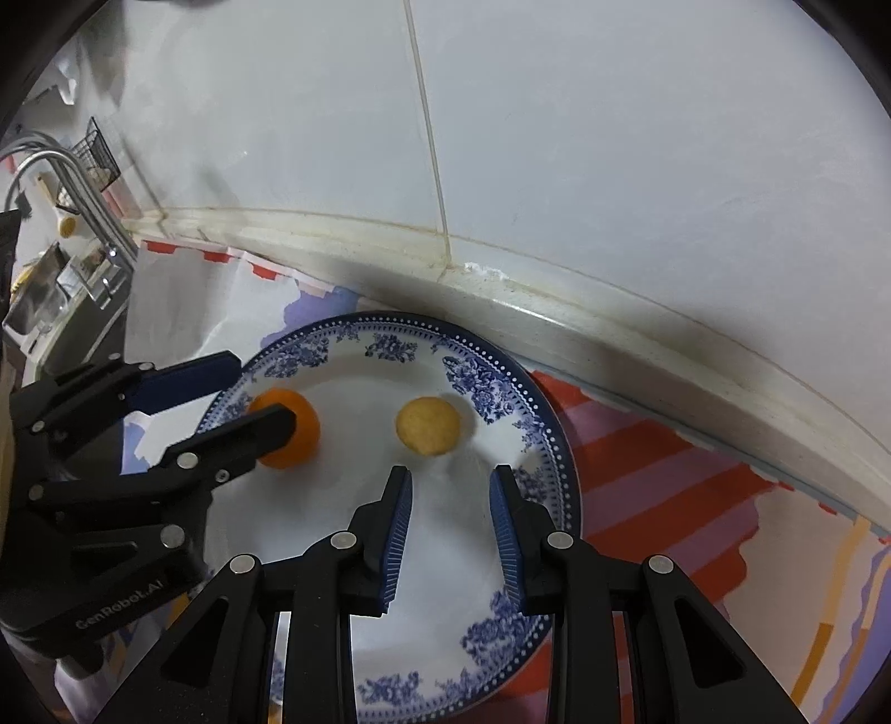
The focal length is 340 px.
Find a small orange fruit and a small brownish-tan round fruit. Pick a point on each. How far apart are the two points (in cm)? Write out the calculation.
Small orange fruit: pixel (301, 446), depth: about 15.0 cm
Small brownish-tan round fruit: pixel (428, 423), depth: about 15.1 cm
Difference in the image plane: about 6.2 cm
Depth difference = 15.1 - 15.0 = 0.1 cm
Straight-line distance = sqrt(difference in the image plane^2 + depth difference^2) = sqrt(6.2^2 + 0.1^2) = 6.2 cm
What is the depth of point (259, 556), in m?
0.14
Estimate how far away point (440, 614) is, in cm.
12.0
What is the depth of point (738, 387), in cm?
11.4
